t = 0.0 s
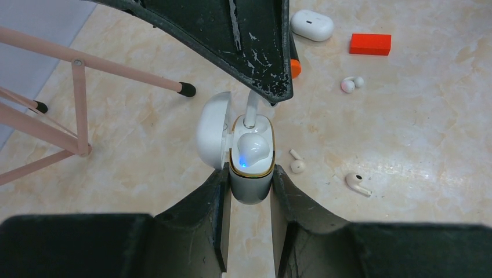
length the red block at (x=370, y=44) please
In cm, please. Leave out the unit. 5.1
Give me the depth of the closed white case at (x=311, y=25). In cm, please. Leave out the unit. 35.7
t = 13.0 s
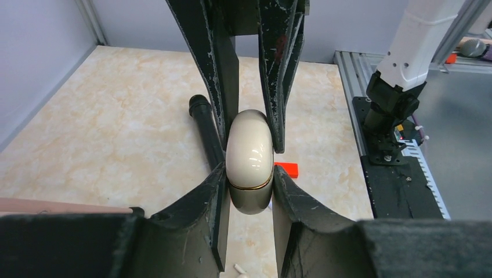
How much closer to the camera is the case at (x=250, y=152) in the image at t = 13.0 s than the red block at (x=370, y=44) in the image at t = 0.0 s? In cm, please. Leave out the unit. 22.0
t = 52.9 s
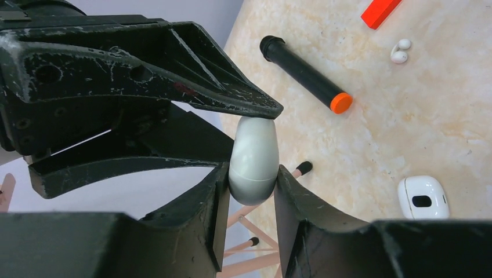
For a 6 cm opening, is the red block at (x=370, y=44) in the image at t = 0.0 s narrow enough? yes
